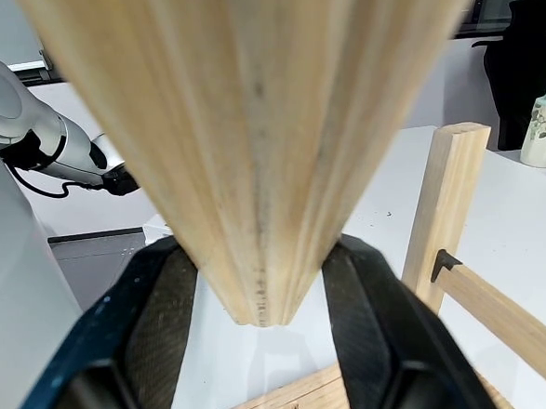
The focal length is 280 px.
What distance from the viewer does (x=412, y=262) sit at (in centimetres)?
23.4

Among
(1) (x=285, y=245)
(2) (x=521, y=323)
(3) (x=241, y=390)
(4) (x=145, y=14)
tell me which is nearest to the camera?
(4) (x=145, y=14)

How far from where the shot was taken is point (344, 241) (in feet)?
0.27

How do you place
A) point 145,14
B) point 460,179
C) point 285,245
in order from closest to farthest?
point 145,14, point 285,245, point 460,179

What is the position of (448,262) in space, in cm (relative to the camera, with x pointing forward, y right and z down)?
(21.7, 13.5, 4.5)

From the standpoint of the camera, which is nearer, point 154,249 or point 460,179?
point 154,249

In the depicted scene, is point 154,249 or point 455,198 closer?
point 154,249

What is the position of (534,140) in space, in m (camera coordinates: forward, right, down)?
(0.598, 0.540, -0.131)

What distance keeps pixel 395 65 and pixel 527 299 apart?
0.43 meters

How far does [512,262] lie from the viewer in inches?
15.46

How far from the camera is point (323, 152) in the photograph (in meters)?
0.06

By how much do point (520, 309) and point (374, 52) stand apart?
21.3 centimetres

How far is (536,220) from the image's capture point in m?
0.46

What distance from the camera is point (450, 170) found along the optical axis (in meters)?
0.20

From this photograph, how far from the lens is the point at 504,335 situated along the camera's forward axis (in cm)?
18.1

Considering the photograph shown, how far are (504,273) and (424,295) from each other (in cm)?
23.1

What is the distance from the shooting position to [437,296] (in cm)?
23.7

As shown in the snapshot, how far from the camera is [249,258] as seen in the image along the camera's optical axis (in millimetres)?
76

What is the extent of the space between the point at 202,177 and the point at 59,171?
0.42m

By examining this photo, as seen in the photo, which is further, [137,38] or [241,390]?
[241,390]

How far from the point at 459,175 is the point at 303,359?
23.2cm

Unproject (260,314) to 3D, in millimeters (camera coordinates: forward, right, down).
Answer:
(110, -5, 44)

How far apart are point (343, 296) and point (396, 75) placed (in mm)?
52
